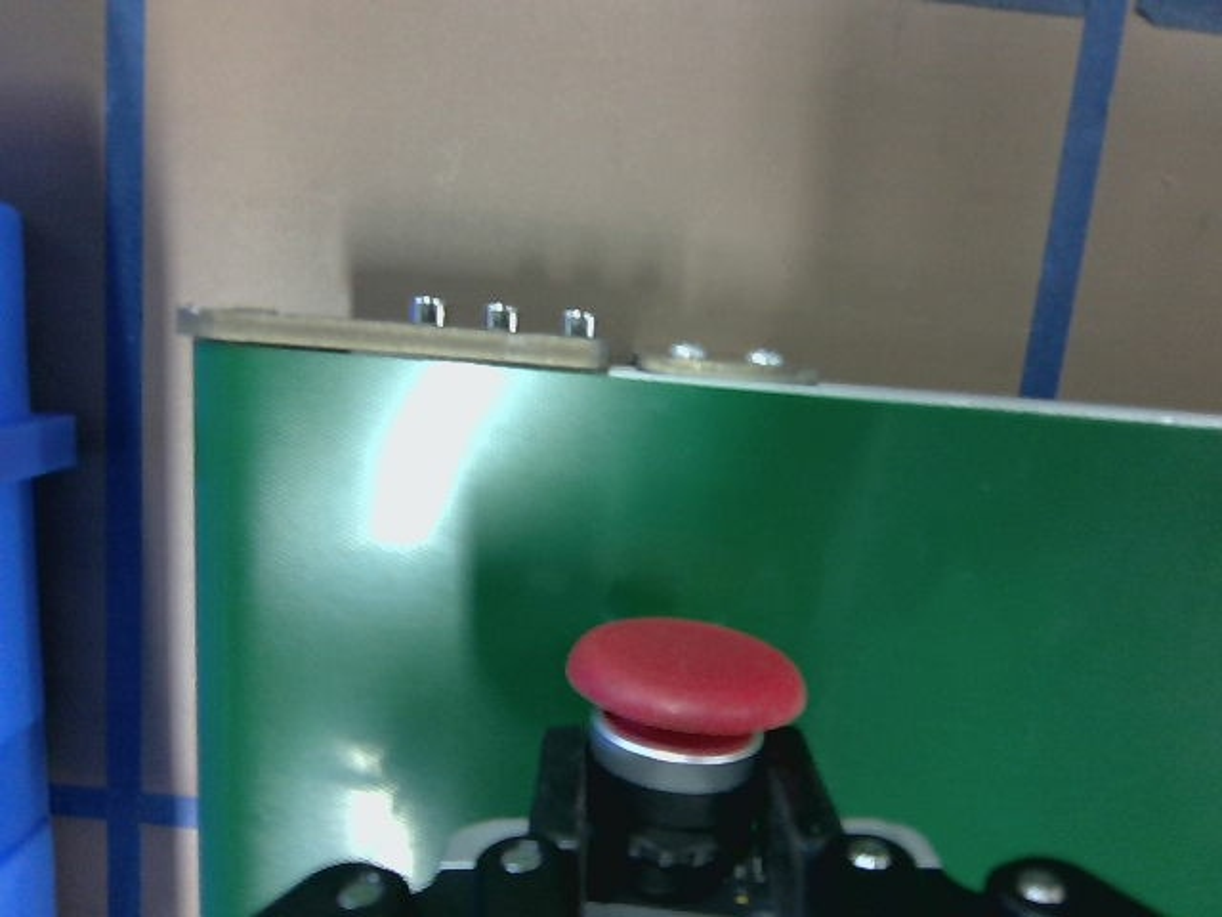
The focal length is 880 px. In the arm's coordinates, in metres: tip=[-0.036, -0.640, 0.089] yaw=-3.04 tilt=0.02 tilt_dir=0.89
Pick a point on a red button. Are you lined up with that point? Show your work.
Red button: at (684, 681)
Where the gripper would land: (684, 778)
Error right in the image ≈ -0.001 m
Error up in the image ≈ 0.022 m
Image right, in the arm's axes = (cos(yaw), sin(yaw)) = (cos(-3.04), sin(-3.04)) = (-0.995, -0.101)
Image up, in the arm's axes = (-sin(yaw), cos(yaw)) = (0.101, -0.995)
Move = error right * image right + error up * image up = -0.001 * (-0.995, -0.101) + 0.022 * (0.101, -0.995) = (0.003, -0.022) m
Goal = tip + move = (-0.036, -0.640) + (0.003, -0.022) = (-0.033, -0.662) m
Length of the move = sqrt(0.003^2 + (-0.022)^2) = 0.022 m
Lined up (within 0.02 m)? 0.022 >= 0.02, so no
